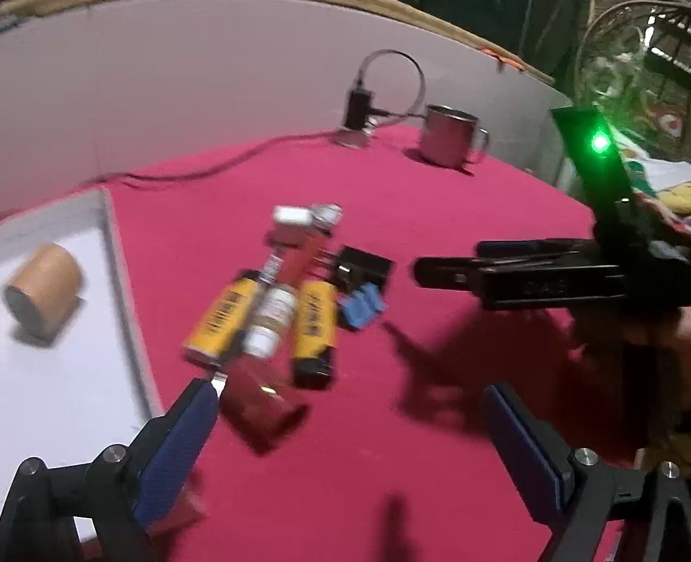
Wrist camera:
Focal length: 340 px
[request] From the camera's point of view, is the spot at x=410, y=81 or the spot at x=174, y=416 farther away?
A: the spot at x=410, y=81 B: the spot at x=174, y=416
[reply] A
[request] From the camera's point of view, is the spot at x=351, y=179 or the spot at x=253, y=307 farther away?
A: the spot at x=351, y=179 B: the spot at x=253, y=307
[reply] A
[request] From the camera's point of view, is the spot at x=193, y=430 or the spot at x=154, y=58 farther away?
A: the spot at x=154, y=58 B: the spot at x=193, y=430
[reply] A
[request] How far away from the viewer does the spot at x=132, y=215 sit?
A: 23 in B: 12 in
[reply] B
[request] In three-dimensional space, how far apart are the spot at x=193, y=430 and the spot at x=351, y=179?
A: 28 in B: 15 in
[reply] B
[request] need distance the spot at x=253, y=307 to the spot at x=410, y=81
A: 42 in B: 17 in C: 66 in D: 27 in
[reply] D
